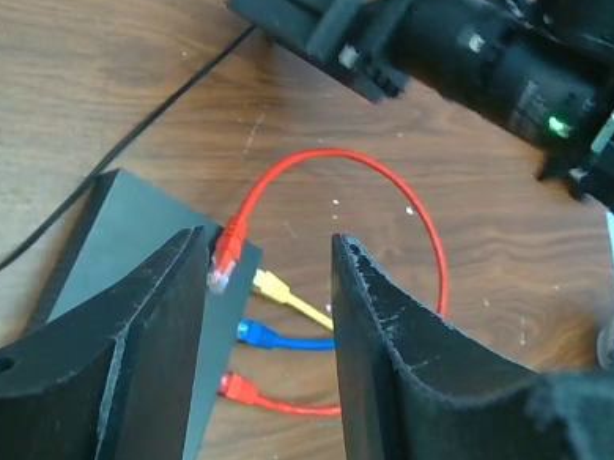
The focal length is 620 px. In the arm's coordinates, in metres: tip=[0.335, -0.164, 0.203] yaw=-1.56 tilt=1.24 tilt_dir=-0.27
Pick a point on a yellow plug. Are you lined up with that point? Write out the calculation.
Yellow plug: at (268, 285)
Where the gripper would land if lowered straight down: (22, 284)
Offset right in the picture ≈ 0.138 m
Offset up in the picture ≈ 0.005 m
Picture right, in the arm's axes = (cos(yaw), sin(yaw)) = (cos(-1.56), sin(-1.56)) = (0.011, -1.000)
Picture up, in the arm's axes = (-sin(yaw), cos(yaw)) = (1.000, 0.011)
Move = offset right × picture right + offset up × picture up = 0.138 × (0.011, -1.000) + 0.005 × (1.000, 0.011) = (0.007, -0.138) m
Target = tip + move = (0.335, -0.164) + (0.007, -0.138) = (0.342, -0.302) m
Length of the move = √(0.007² + (-0.138)²) = 0.138 m
Lined up (within 0.02 m)? 0.138 ≥ 0.02, so no
